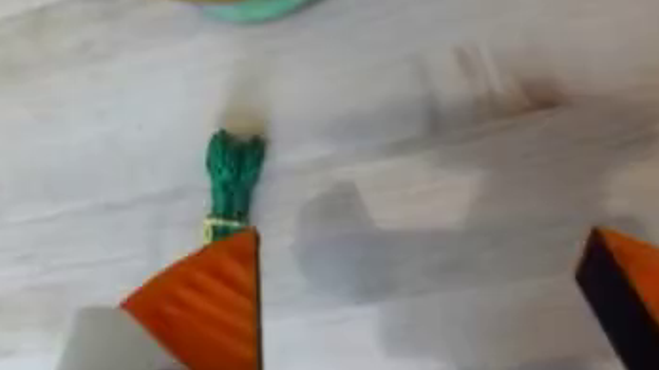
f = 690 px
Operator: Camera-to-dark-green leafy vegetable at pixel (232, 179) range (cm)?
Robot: 39.8 cm
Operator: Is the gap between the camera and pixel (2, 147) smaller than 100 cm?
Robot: yes
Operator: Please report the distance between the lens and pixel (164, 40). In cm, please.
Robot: 43.0 cm
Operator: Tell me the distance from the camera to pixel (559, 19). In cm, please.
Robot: 39.3 cm
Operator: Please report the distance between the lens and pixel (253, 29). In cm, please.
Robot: 42.1 cm
